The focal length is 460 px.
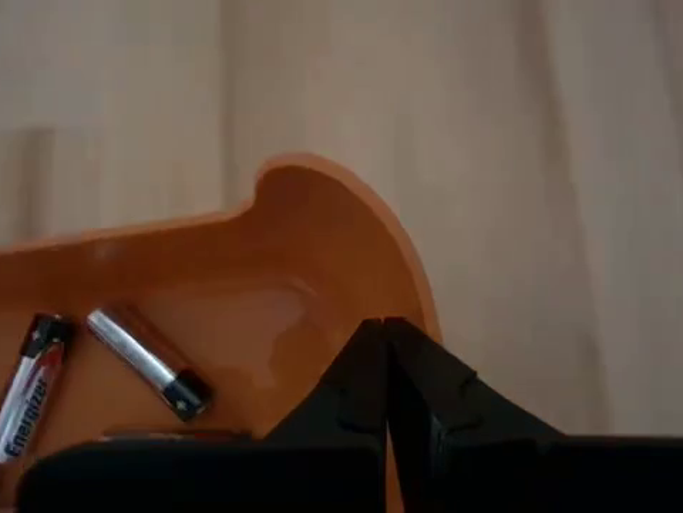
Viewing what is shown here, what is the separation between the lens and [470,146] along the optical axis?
18.6cm

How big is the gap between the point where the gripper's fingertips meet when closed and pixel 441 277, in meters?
0.074

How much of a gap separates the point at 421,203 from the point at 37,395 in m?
0.151

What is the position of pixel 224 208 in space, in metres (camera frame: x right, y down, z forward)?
(-0.046, -0.018, 0.179)

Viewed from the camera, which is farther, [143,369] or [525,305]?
[525,305]

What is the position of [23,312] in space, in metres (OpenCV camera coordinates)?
(-0.111, 0.020, 0.158)

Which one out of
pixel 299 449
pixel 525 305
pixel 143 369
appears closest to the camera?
pixel 299 449

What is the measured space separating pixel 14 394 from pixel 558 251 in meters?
0.199

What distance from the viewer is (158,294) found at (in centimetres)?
16.1

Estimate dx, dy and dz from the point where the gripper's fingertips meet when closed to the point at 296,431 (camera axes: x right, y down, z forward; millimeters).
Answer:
(-14, 2, -52)

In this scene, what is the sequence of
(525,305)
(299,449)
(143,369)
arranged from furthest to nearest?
(525,305), (143,369), (299,449)

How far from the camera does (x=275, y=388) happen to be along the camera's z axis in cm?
15.5

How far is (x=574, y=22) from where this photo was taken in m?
0.198

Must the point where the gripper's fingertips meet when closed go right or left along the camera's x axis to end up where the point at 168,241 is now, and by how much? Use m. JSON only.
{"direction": "left", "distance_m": 0.065}

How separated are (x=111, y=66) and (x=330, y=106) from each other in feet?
0.303

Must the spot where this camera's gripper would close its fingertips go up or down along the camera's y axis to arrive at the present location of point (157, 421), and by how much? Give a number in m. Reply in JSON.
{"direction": "down", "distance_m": 0.035}

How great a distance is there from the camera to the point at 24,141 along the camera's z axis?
0.181 m

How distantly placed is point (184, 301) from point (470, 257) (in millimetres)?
107

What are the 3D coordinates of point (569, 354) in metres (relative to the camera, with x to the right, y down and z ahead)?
(0.085, 0.036, 0.172)

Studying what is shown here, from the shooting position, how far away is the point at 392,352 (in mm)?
86

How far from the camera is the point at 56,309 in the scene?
16.0cm

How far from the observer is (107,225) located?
0.176 meters

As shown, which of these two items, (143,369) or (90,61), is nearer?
(143,369)

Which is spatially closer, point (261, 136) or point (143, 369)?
point (143, 369)

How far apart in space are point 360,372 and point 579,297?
0.435 ft

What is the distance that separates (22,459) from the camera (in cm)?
15.0

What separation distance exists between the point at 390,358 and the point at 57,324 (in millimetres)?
125
